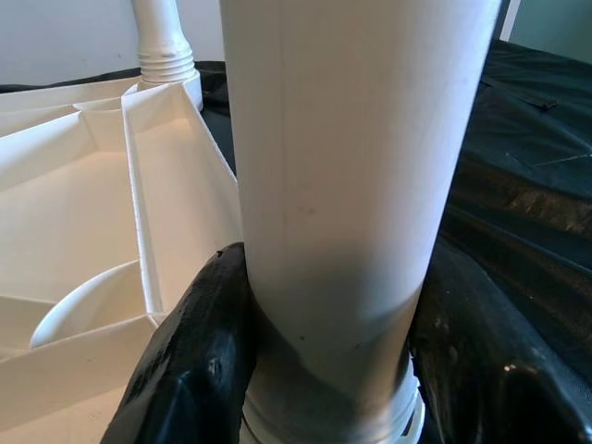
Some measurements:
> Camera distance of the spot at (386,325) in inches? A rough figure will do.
3 inches.
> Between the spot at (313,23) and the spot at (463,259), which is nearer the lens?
The spot at (313,23).
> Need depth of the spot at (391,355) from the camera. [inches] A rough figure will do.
3 inches.
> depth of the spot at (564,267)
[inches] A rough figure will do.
7 inches.
